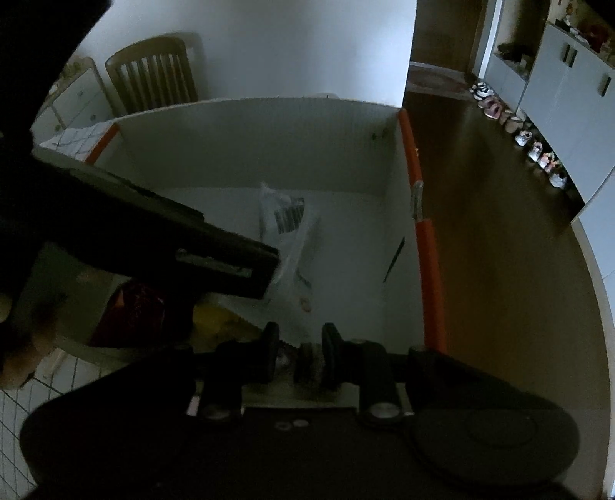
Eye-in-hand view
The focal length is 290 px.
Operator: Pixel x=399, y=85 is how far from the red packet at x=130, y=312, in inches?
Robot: 45.4 in.
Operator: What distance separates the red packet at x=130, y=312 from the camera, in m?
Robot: 0.179 m.
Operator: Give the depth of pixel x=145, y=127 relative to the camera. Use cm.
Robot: 23.0 cm.
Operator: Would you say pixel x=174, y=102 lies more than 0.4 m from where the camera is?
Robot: Yes.
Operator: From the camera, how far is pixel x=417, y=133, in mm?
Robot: 1514 mm.
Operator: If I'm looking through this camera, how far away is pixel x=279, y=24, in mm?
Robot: 729 mm.
